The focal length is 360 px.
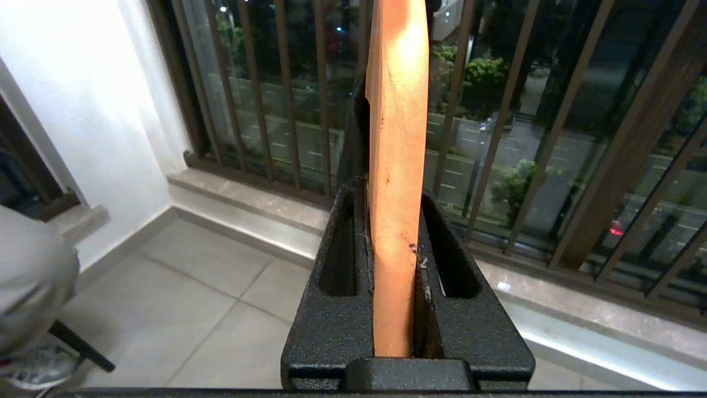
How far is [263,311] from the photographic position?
4.400 feet

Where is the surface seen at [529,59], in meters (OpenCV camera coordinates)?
(0.386, -0.309, 0.807)

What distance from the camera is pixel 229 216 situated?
61.20 inches

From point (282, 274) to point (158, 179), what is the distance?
2.331 ft

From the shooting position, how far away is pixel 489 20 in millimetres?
796

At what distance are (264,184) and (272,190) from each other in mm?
39

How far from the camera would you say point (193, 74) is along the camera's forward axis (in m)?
1.288

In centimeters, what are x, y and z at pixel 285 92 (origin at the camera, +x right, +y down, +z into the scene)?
(-22.8, -33.3, 114.2)

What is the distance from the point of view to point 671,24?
2.174 feet

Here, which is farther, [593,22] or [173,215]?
[173,215]

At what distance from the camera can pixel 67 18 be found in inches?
44.59

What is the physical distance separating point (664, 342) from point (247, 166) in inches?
56.85

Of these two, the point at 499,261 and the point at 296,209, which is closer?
the point at 499,261

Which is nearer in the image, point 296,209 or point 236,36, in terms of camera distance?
point 236,36

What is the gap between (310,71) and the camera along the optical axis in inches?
42.06

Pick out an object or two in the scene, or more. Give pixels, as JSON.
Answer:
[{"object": "wooden hanger", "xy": [396, 138]}]

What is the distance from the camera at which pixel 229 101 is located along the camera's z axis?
127.6 centimetres

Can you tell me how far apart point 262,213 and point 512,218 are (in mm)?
884
